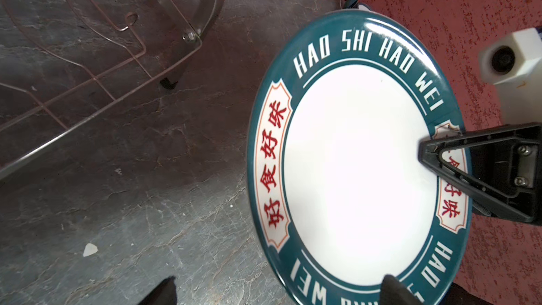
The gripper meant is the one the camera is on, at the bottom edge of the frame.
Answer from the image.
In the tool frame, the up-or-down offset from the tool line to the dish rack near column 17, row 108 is 43 millimetres up.
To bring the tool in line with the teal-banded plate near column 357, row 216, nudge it right.
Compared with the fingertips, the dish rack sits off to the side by 185 millimetres left.
